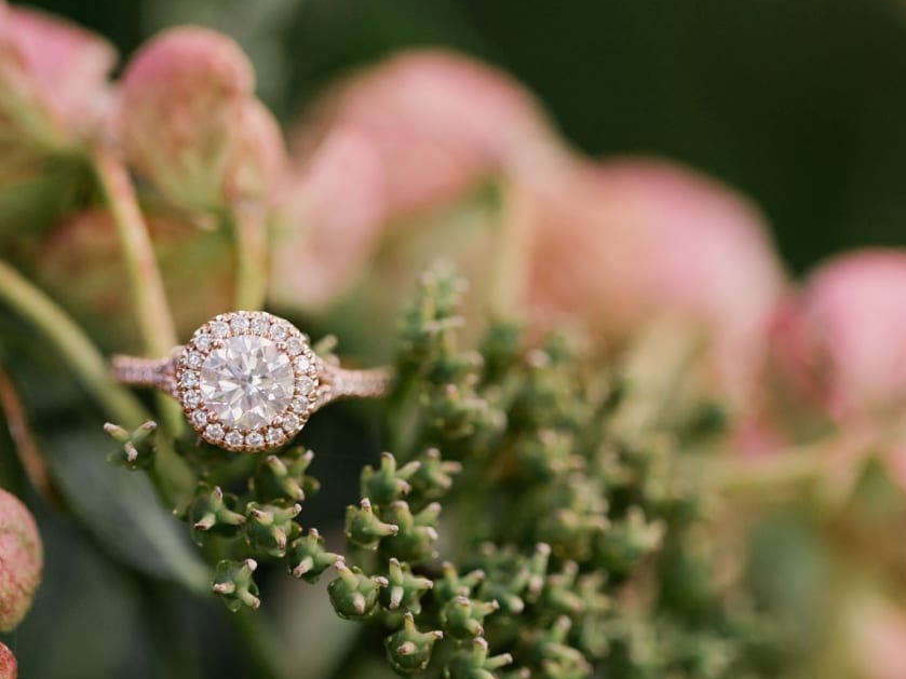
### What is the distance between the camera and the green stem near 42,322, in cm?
16.8

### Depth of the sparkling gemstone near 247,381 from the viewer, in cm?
16.2

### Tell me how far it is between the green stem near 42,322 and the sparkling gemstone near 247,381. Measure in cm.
1.7

